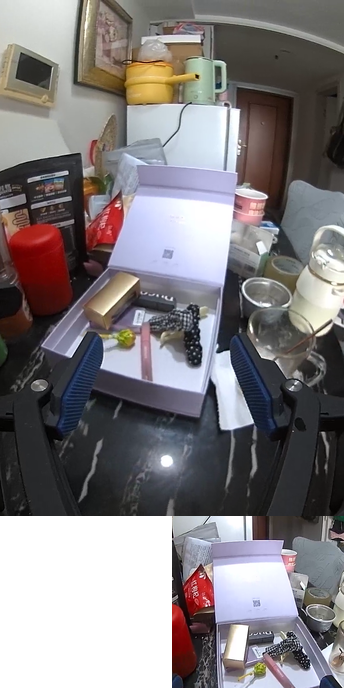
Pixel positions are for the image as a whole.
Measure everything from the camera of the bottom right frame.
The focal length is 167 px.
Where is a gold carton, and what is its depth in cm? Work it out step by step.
Location: (235, 647)
Opposite edges: (226, 644), (246, 647)
Apparent span = sqrt((246 - 226)**2 + (647 - 644)**2) = 20 px
Actual span ~ 4.3 cm
Distance from the camera = focal length * actual span / apparent span = 167 * 4.3 / 20 = 35.9 cm
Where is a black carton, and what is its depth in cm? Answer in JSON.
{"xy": [260, 636], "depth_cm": 42.7}
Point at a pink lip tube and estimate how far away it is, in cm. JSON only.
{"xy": [279, 672], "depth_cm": 34.7}
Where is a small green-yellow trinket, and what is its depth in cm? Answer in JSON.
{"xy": [258, 670], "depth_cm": 35.1}
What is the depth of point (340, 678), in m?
0.342
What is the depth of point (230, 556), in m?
0.494
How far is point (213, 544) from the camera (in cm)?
44.8
